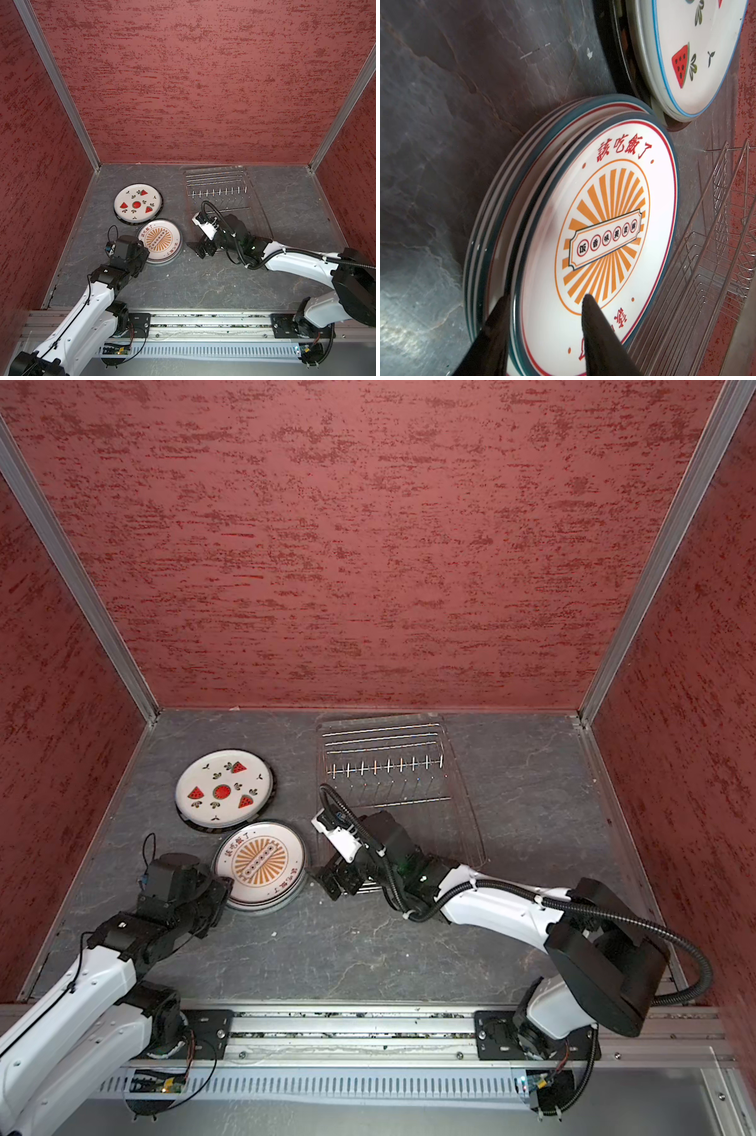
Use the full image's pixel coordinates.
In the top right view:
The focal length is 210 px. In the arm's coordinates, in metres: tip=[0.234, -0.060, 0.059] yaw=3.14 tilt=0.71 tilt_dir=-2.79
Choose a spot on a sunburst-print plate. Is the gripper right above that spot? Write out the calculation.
Sunburst-print plate: pixel (603, 228)
Where the gripper would land: (529, 294)
Gap right in the picture ≈ 0.072 m
Gap up in the picture ≈ 0.009 m
Picture right, in the arm's axes = (cos(yaw), sin(yaw)) = (cos(3.14), sin(3.14)) = (-1.000, 0.002)
Picture up, in the arm's axes = (-sin(yaw), cos(yaw)) = (-0.002, -1.000)
Move = gap right × picture right + gap up × picture up = 0.072 × (-1.000, 0.002) + 0.009 × (-0.002, -1.000) = (-0.072, -0.009) m
Target = tip + move = (0.234, -0.060) + (-0.072, -0.009) = (0.162, -0.069) m
Length of the move = √((-0.072)² + (-0.009)²) = 0.073 m
Lined up (within 0.02 m)? 0.073 ≥ 0.02, so no
